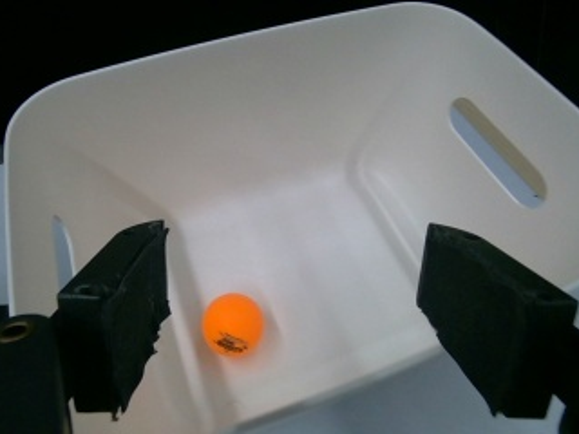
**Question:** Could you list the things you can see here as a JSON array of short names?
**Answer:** ["orange ball", "white bin", "black gripper fingers"]

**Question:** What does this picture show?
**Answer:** An orange ball with dark printing on it lies in a white bin with handle slots, seen between two black gripper fingers.

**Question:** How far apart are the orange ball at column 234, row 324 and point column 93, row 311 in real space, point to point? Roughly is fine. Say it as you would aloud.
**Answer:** eighteen centimetres

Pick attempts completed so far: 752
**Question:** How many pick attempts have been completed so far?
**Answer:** So far, 752 pick attempts have been completed.

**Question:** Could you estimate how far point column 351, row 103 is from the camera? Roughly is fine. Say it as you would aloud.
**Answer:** twenty-nine centimetres

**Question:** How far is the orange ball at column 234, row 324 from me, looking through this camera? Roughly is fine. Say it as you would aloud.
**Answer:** twenty-four centimetres

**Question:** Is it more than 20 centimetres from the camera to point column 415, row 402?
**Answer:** yes

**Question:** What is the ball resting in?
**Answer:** Inside the white bin.

